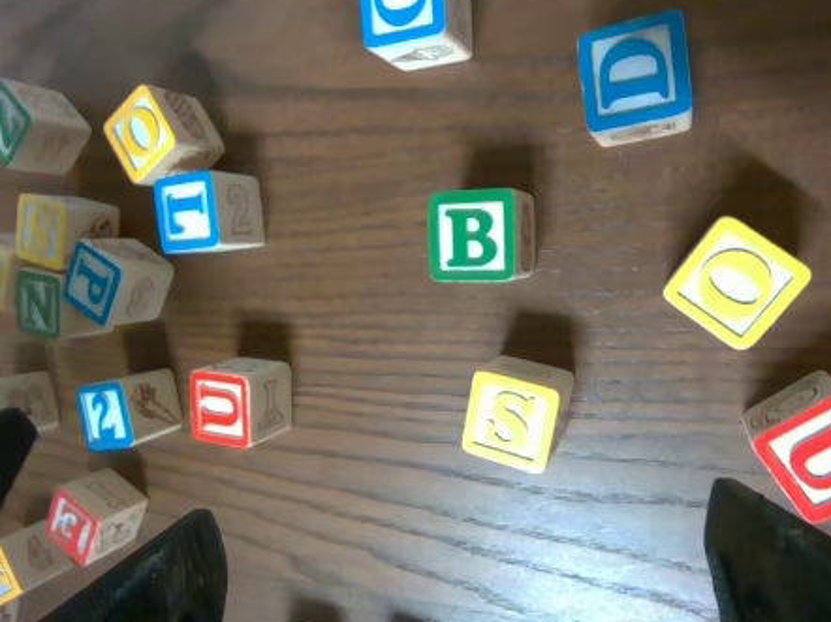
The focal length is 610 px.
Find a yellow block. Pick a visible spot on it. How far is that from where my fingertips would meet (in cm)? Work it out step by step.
Where the fingertips would meet: pixel (443, 546), depth ≈ 9.5 cm
Yellow block: pixel (737, 280), depth ≈ 17.5 cm
Ahead = object depth - fingertip depth = 17.5 - 9.5 = 8.0 cm
Right of the fingertips ≈ 8.5 cm
Down from the fingertips ≈ -4.7 cm
Distance = √(ahead² + right² + down²) = √(8.0² + 8.5² + (-4.7)²) = 12.6 cm
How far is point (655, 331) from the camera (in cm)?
21.4
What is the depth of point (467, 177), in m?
0.23
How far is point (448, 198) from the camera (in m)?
0.20
